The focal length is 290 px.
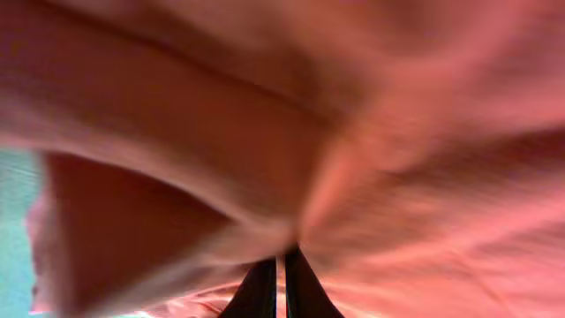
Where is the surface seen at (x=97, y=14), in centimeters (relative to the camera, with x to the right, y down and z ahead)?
(-5.2, -4.1, 8.0)

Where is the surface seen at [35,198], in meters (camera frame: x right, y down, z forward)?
(-0.115, 0.018, 0.132)

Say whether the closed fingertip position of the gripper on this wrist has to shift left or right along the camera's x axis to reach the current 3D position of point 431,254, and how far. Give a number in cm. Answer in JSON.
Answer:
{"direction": "right", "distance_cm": 4.9}

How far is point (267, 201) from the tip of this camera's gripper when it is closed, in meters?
0.020

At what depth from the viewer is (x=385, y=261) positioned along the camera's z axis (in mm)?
98

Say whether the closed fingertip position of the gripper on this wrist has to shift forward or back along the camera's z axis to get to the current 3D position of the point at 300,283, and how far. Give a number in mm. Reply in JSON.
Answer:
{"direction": "back", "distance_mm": 27}

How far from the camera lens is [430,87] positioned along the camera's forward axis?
0.066m

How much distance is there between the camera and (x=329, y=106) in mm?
78

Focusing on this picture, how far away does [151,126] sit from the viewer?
0.090 metres

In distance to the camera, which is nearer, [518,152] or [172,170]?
[518,152]

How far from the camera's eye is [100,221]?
119 millimetres

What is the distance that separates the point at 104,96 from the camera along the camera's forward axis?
8.9 centimetres

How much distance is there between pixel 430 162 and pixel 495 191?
1.8 cm

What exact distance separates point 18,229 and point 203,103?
14.5cm

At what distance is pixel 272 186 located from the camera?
0.093 meters

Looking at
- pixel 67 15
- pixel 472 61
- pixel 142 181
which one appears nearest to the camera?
pixel 472 61

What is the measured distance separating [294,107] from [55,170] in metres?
0.104

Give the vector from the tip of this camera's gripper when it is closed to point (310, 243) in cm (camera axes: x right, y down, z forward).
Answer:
(1.1, -0.4, 0.8)

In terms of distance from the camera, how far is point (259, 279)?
7.0 centimetres

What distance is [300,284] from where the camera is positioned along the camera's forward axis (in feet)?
0.221

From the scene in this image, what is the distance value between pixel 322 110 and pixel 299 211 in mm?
36

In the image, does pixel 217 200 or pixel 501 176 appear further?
pixel 217 200

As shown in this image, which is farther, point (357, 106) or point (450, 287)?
point (450, 287)

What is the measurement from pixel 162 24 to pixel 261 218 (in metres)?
0.066

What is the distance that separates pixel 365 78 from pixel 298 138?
0.025 metres

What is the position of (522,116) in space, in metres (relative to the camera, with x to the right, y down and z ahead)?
(0.053, -0.010, 0.063)

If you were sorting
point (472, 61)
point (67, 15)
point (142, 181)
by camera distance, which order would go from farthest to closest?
point (142, 181) → point (67, 15) → point (472, 61)
